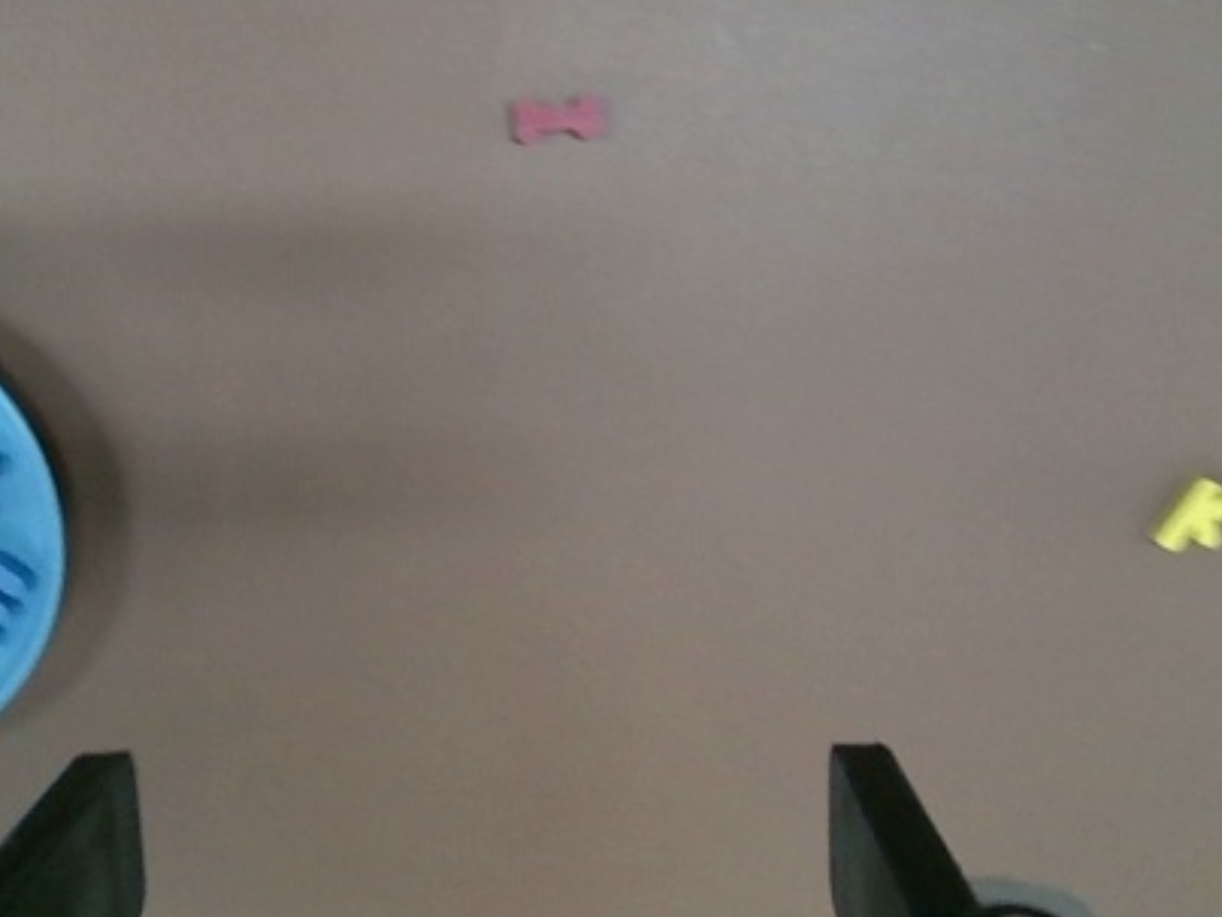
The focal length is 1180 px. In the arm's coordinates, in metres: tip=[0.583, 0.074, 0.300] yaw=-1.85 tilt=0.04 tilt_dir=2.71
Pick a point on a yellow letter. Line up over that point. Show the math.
Yellow letter: at (1202, 509)
Where the gripper would land: (536, 365)
Error right in the image ≈ 0.271 m
Error up in the image ≈ -0.064 m
Image right, in the arm's axes = (cos(yaw), sin(yaw)) = (cos(-1.85), sin(-1.85)) = (-0.276, -0.961)
Image up, in the arm's axes = (-sin(yaw), cos(yaw)) = (0.961, -0.276)
Move = error right · image right + error up · image up = 0.271 · (-0.276, -0.961) + (-0.064) · (0.961, -0.276) = (-0.136, -0.243) m
Goal = tip + move = (0.583, 0.074) + (-0.136, -0.243) = (0.447, -0.169) m
Distance to move = √((-0.136)² + (-0.243)²) = 0.278 m
Lined up to begin with (within 0.02 m)? 0.278 ≥ 0.02, so no
